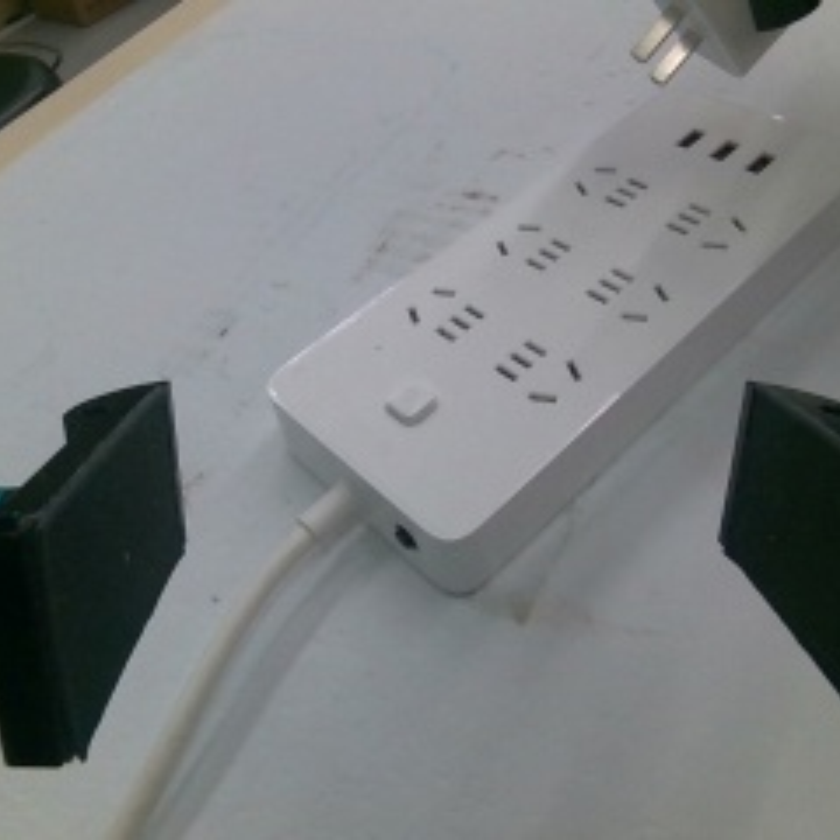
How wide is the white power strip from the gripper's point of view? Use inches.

About 3.6 inches

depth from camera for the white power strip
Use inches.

About 9.2 inches

